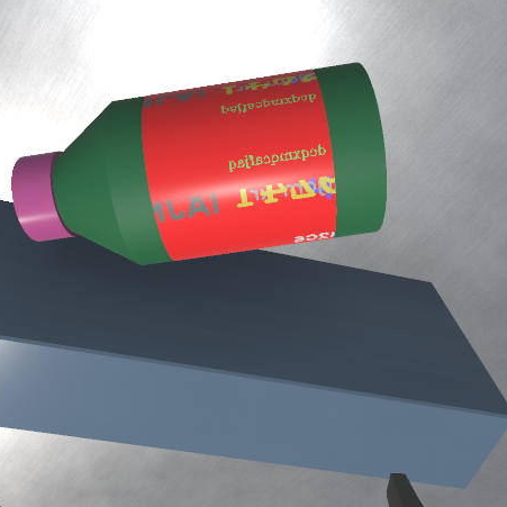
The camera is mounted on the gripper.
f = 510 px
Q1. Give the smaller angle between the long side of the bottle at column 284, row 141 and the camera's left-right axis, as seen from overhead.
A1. 8 deg

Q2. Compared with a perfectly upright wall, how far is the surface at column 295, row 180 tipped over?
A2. 79 deg

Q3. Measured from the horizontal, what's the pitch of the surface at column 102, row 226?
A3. 35 deg

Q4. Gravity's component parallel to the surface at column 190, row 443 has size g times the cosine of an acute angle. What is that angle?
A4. 90 deg

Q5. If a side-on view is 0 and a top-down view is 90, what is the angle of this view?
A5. 59 deg

